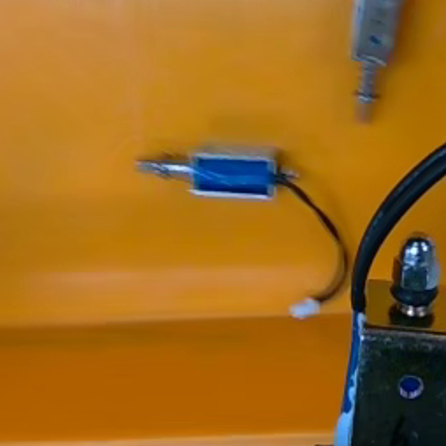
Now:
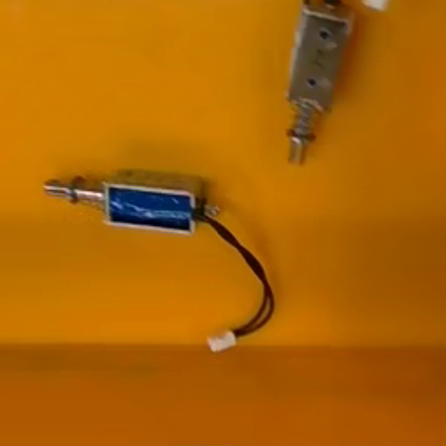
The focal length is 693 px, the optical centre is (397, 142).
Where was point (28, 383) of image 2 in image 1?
[128, 350]
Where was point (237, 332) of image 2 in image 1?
[318, 299]
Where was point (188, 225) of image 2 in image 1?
[268, 190]
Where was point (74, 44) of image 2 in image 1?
[161, 29]
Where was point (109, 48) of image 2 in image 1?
[191, 30]
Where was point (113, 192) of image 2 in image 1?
[200, 162]
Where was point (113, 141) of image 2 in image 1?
[197, 117]
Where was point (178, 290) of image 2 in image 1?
[260, 258]
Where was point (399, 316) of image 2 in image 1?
out of view
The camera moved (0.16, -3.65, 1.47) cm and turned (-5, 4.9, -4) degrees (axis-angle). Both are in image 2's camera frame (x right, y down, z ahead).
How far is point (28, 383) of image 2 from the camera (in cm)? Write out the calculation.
Match in image 1: (128, 350)
Lens distortion: small
Without the rotation = (128, 350) rotated by (5, -4.9, 4) degrees = (52, 271)
Shift in y = 271 − 383 = -112 px
Pixels from centre = 271 − 142 = 129 px
Depth = (focal length × move down − pixels from centre × move ahead) ÷ shift = (693 × (-3.65) − 129 × 1.47) ÷ (-112) = (-2529.45 − 189.63) ÷ (-112) = -2719.08 ÷ (-112) = 24.3 cm
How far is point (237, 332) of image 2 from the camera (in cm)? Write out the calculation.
Match in image 1: (318, 299)
Lens distortion: small
Without the rotation = (318, 299) rotated by (5, -4.9, 4) degrees = (250, 230)
Shift in y = 230 − 332 = -102 px
Pixels from centre = 230 − 142 = 88 px
Depth = (focal length × move down − pixels from centre × move ahead) ÷ shift = (693 × (-3.65) − 88 × 1.47) ÷ (-102) = (-2529.45 − 129.36) ÷ (-102) = -2658.81 ÷ (-102) = 26.1 cm
